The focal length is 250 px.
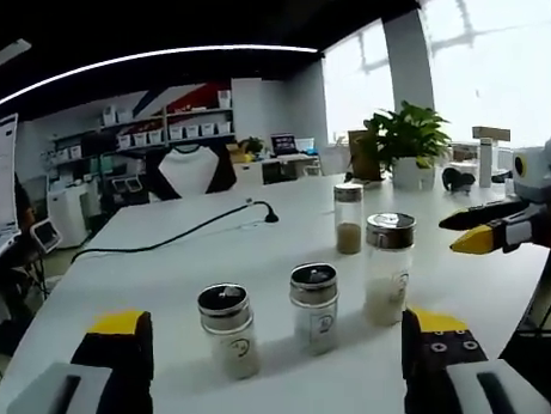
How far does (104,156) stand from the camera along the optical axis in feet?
10.324

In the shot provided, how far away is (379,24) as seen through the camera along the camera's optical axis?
2491mm

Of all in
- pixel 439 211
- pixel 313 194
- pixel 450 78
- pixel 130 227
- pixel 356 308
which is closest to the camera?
pixel 356 308

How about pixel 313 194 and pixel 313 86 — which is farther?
pixel 313 86

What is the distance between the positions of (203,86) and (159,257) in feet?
16.893

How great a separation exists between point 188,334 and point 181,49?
3828 millimetres

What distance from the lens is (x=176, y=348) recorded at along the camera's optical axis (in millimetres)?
237

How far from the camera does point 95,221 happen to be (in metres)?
3.028

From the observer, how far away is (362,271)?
37.9 cm

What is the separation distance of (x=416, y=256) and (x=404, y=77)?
9.381ft

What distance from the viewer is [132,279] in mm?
392

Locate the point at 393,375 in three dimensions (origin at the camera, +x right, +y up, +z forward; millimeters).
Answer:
(110, -158, 177)

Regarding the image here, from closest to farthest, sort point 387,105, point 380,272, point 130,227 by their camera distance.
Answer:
point 380,272 → point 130,227 → point 387,105

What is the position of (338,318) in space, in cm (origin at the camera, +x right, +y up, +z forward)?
(7.6, -13.5, 27.5)

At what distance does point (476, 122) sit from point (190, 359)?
2698mm

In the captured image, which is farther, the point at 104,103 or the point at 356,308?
the point at 104,103

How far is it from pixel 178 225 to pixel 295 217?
347mm

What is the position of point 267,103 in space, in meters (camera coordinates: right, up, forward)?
(-0.186, 2.243, 5.133)

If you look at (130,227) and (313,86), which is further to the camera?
(313,86)

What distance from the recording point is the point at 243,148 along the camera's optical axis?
3.103 meters

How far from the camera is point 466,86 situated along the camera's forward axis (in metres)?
1.715

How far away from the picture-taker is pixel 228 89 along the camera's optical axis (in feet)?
15.957

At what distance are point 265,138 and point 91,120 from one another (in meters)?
3.865
